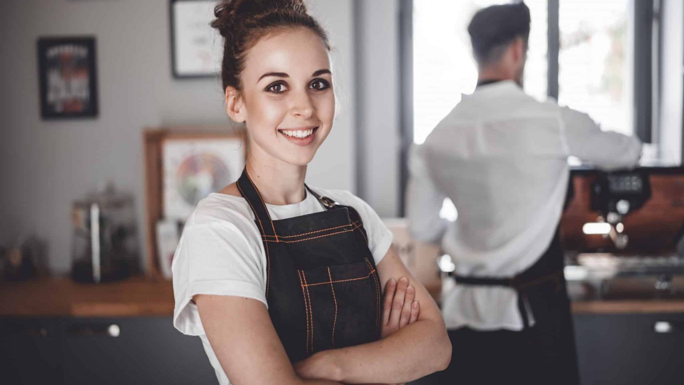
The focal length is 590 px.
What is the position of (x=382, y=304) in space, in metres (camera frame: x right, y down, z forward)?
(0.09, 0.23, 1.23)

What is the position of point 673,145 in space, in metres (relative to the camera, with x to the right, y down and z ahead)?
(1.71, -0.24, 3.03)

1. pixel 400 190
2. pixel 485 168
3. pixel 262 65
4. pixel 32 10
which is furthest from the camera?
pixel 400 190

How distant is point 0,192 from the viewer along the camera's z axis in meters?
2.67

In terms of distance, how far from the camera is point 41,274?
105 inches

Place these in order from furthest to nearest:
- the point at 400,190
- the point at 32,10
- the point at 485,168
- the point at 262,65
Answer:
the point at 400,190, the point at 32,10, the point at 485,168, the point at 262,65

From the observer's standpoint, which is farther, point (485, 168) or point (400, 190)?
point (400, 190)

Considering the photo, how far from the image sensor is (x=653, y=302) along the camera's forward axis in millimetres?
2184

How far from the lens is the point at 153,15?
2.56 m

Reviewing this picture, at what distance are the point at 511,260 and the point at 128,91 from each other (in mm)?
1775

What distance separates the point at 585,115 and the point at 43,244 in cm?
233

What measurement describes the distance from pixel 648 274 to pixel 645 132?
4.25ft

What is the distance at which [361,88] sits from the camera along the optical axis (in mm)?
2971

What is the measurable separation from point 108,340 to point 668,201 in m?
2.26

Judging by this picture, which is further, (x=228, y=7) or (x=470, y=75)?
(x=470, y=75)

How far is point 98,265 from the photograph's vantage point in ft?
8.07

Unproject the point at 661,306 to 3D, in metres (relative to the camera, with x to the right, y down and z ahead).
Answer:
(1.18, 0.42, 2.18)

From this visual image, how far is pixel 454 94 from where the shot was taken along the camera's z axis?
10.3 ft

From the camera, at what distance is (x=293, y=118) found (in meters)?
1.08

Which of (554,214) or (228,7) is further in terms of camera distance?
(554,214)

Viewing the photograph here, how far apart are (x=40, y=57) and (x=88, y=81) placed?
23cm

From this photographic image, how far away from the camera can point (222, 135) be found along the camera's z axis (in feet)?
8.14

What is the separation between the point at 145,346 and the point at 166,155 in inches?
30.8
